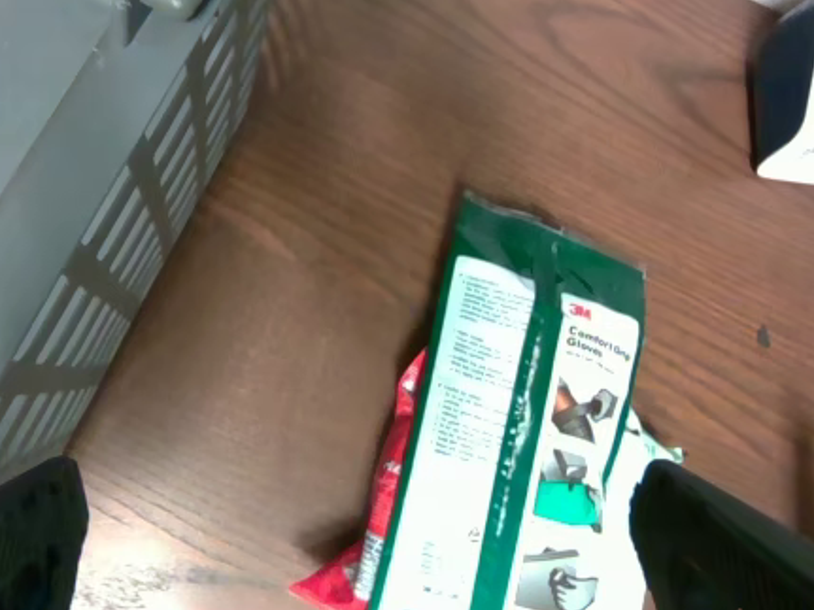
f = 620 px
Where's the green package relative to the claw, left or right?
Right

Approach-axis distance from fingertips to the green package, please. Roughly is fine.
21 cm

